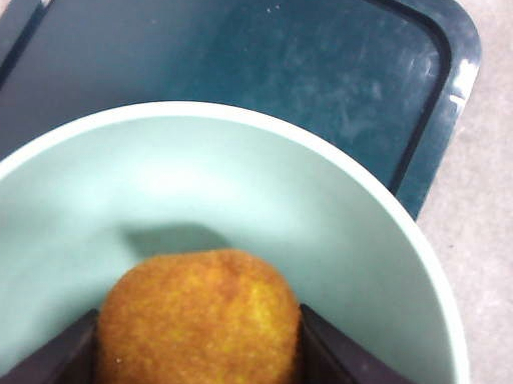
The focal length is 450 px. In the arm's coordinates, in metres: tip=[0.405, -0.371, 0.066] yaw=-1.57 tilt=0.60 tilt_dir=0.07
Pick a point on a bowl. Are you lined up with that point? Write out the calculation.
Bowl: at (126, 185)
Going straight down, the gripper lands at: (203, 320)
Error right in the picture ≈ -0.023 m
Error up in the picture ≈ 0.040 m
Picture right, in the arm's axes = (cos(yaw), sin(yaw)) = (cos(-1.57), sin(-1.57)) = (0.001, -1.000)
Picture up, in the arm's axes = (-sin(yaw), cos(yaw)) = (1.000, 0.001)
Move = error right × picture right + error up × picture up = -0.023 × (0.001, -1.000) + 0.040 × (1.000, 0.001) = (0.040, 0.023) m
Target = tip + move = (0.405, -0.371) + (0.040, 0.023) = (0.445, -0.348) m
Distance to move = √(0.040² + 0.023²) = 0.046 m
Lined up (within 0.02 m)? 0.046 ≥ 0.02, so no
